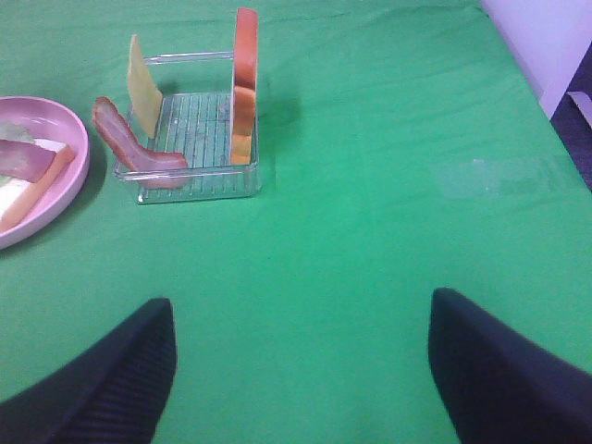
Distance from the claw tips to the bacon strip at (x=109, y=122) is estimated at 361 mm.
